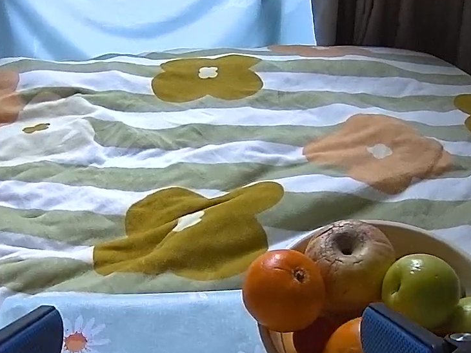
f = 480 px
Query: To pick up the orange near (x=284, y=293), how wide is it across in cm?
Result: 5.6
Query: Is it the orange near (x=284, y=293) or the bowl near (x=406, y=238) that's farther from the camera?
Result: bowl
